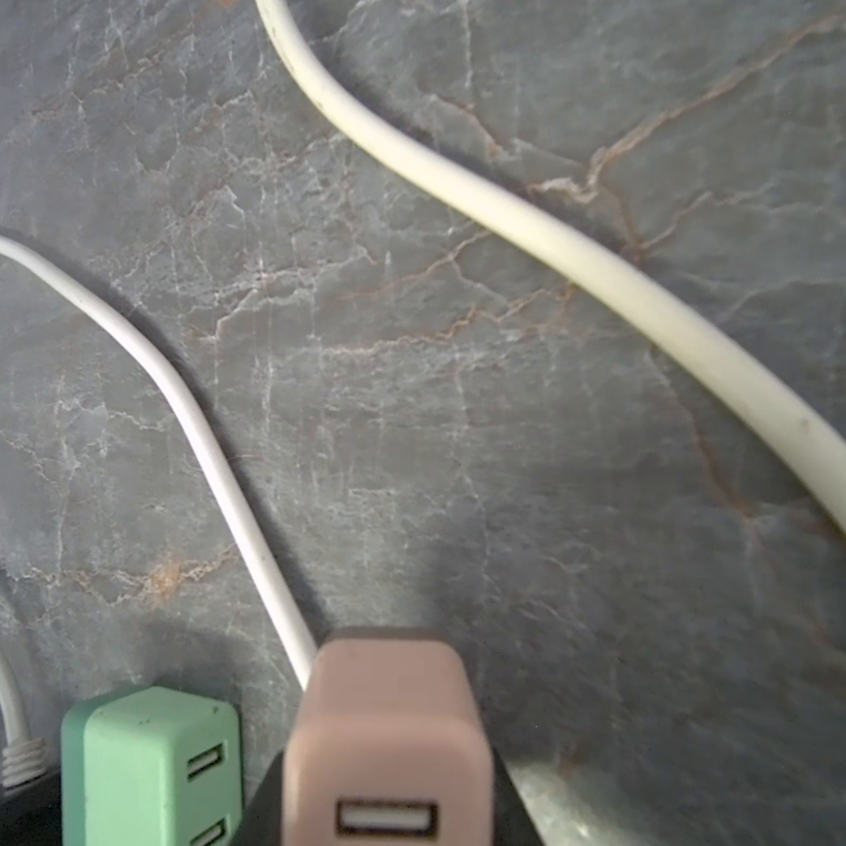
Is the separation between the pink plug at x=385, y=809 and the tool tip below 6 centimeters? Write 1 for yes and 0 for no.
1
